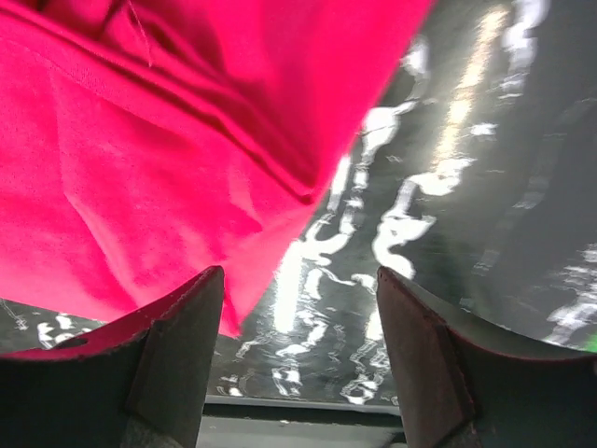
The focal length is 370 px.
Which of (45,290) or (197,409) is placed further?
(45,290)

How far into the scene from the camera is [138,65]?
115mm

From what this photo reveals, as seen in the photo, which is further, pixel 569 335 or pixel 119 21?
pixel 569 335

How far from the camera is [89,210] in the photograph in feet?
0.488

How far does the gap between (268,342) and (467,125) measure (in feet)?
0.623

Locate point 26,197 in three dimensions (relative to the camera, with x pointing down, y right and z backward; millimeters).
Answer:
(-13, -114, -150)

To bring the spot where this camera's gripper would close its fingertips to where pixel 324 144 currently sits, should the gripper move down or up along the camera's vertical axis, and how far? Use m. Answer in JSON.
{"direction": "up", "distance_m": 0.055}

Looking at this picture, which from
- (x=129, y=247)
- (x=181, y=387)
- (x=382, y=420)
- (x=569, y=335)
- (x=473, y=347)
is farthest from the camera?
(x=382, y=420)

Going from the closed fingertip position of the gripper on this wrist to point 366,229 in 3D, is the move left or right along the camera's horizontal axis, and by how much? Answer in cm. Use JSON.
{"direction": "right", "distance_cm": 3.6}

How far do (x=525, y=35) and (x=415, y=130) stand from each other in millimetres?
51

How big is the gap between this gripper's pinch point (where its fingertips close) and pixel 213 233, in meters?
0.049

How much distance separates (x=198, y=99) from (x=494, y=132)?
126mm

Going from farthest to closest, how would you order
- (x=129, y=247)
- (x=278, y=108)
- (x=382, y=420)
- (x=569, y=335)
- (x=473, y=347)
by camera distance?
(x=382, y=420) > (x=569, y=335) > (x=129, y=247) > (x=278, y=108) > (x=473, y=347)

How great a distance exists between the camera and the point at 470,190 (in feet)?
0.589

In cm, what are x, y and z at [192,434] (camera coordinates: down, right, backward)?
(6.2, -3.3, -10.9)

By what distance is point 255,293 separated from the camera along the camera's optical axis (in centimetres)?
21.7

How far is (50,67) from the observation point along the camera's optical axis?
0.121 meters

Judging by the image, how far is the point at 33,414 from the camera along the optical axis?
5.0cm

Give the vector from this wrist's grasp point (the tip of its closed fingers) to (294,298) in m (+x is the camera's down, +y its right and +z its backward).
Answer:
(0.025, -0.003, -0.082)

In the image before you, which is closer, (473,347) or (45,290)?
(473,347)

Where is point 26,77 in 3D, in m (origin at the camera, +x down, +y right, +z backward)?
(-0.053, -0.096, -0.126)

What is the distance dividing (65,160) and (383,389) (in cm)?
28.2

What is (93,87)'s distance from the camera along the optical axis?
0.119m

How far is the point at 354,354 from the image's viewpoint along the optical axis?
0.271 meters

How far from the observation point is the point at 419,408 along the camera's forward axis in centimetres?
9.7

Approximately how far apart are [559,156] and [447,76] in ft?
0.232

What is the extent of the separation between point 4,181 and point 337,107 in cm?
13.8
